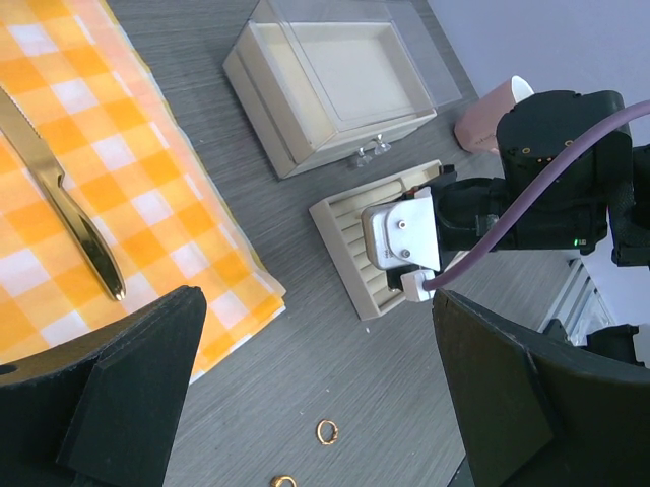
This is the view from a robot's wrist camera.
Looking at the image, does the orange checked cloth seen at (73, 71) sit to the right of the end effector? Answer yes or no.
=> No.
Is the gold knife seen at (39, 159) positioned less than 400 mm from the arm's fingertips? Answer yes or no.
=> Yes.
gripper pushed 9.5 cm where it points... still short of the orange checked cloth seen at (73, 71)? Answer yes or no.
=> Yes.
